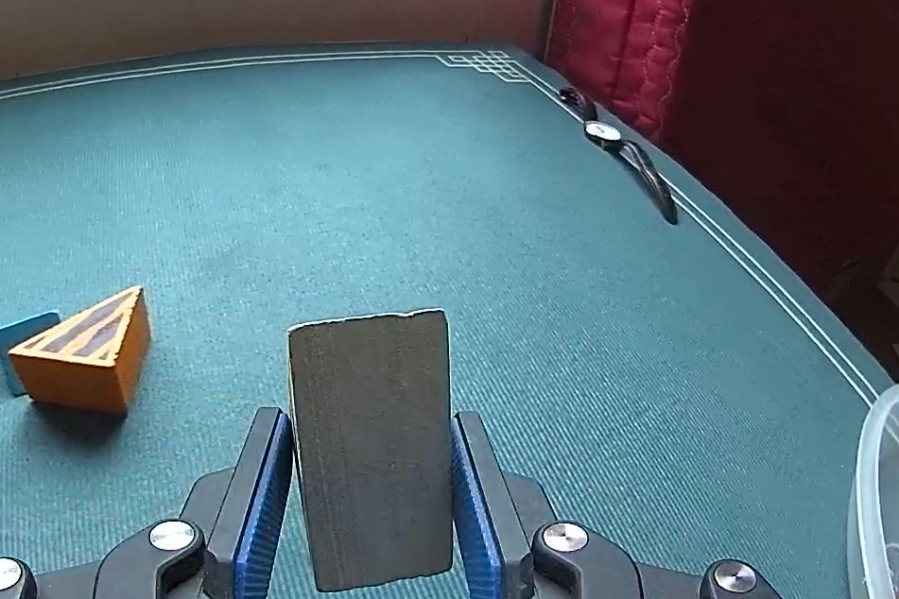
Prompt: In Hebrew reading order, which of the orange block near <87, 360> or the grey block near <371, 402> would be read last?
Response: The orange block.

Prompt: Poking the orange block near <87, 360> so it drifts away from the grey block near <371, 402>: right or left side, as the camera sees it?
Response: Right.

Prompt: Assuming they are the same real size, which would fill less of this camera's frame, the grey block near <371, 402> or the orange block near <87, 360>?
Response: The orange block.

